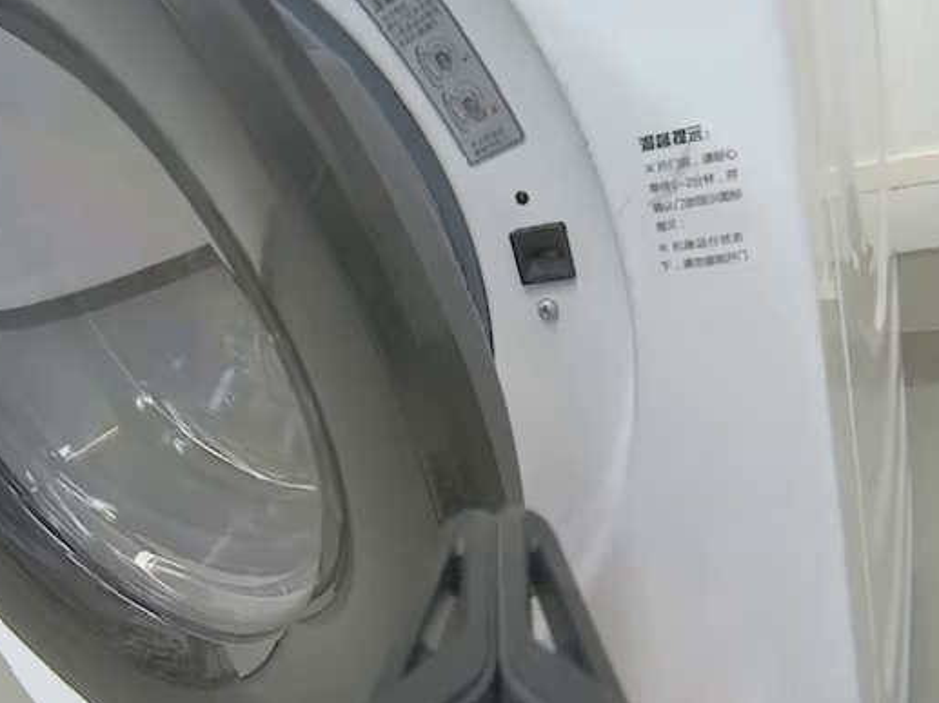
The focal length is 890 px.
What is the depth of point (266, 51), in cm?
21.0
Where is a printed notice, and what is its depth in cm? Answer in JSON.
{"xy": [696, 207], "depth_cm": 30.2}
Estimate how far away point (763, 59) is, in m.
0.27
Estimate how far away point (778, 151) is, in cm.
28.4
